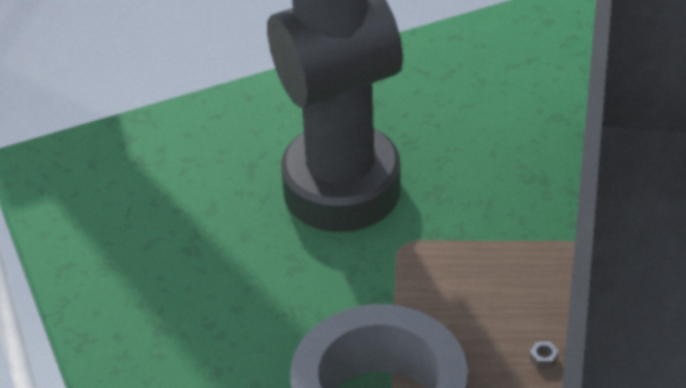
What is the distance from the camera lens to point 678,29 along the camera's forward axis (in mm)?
1216

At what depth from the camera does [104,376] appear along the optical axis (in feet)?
3.759

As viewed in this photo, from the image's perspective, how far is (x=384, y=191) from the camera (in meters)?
1.214

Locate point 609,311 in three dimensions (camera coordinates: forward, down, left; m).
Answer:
(1.166, 0.079, -0.179)

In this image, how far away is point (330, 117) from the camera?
1.171m

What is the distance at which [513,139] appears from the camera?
1.290 m

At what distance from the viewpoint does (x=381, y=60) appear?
1.140 meters

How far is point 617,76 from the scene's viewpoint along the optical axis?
4.121 feet

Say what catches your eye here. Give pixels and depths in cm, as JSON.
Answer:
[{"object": "nut", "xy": [543, 349], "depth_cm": 114.3}]

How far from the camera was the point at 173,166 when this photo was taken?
128.3 cm
